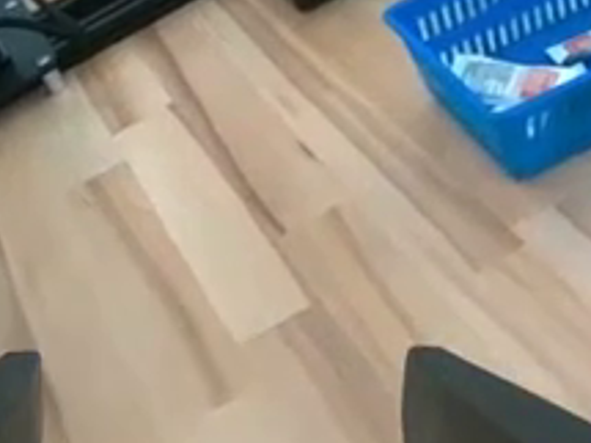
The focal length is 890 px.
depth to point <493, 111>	0.42 metres
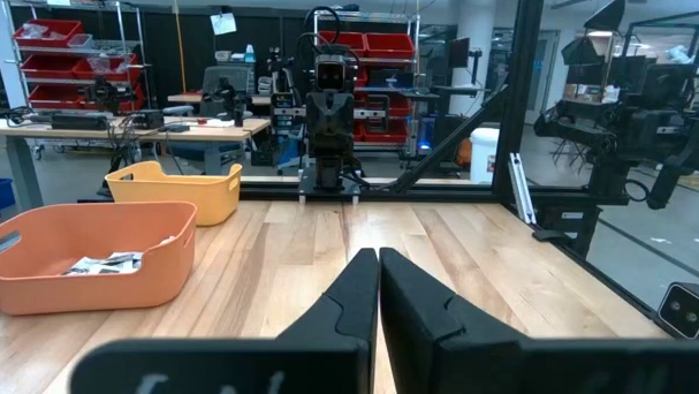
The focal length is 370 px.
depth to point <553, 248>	0.58 metres
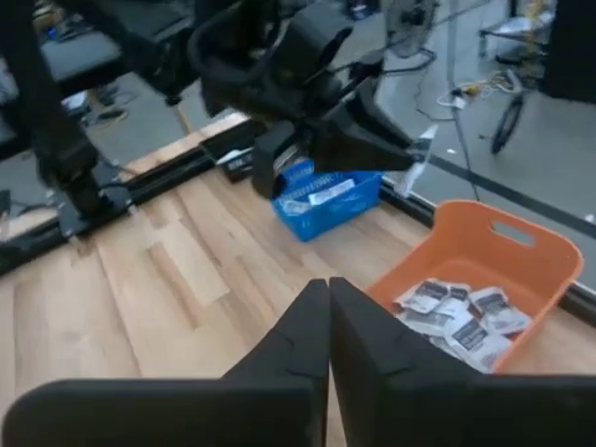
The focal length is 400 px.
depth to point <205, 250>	0.59 metres
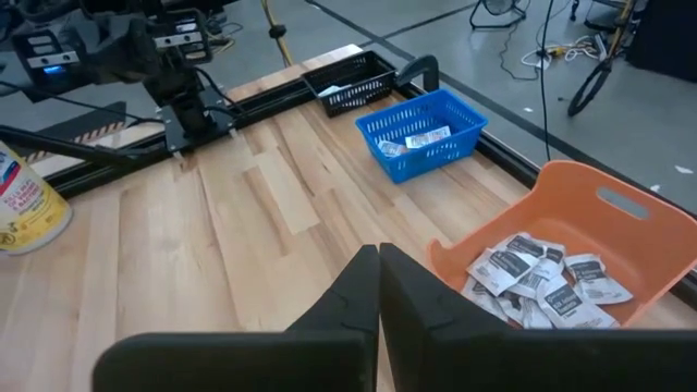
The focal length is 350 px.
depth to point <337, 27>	3.34 metres
